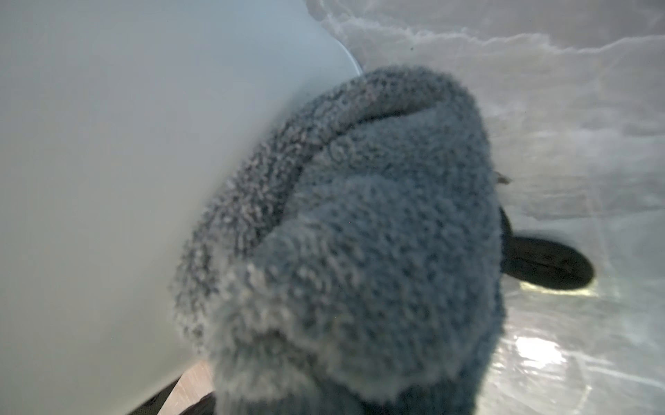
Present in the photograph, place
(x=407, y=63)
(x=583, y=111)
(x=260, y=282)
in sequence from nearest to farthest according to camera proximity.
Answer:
(x=260, y=282), (x=583, y=111), (x=407, y=63)

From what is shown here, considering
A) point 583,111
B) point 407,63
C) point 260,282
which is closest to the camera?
point 260,282

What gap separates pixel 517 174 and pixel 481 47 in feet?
0.162

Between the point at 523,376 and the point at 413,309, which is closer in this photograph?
the point at 413,309

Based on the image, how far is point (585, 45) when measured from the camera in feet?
0.259

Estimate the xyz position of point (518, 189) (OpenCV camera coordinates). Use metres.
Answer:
(0.077, -0.005, 0.092)

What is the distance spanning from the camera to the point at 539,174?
89 mm

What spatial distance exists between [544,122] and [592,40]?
0.026 meters

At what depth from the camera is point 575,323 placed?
0.290 feet

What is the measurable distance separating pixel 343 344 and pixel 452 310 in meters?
0.032

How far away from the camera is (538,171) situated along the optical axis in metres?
0.089

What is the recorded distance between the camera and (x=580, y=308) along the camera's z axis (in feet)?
0.286

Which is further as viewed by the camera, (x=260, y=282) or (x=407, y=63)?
(x=407, y=63)

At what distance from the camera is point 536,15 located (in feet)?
0.275

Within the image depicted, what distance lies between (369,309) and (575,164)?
0.090 metres

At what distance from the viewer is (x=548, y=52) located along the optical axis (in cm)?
8.4

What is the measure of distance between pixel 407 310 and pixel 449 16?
108 millimetres

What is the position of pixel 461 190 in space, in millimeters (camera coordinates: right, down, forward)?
(41, -4, 70)

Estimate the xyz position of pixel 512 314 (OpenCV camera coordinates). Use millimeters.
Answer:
(78, 43, 98)

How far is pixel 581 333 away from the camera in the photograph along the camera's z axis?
88 mm

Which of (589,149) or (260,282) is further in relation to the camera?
(589,149)

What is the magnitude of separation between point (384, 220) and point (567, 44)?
0.294 ft

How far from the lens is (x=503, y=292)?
9.8 cm
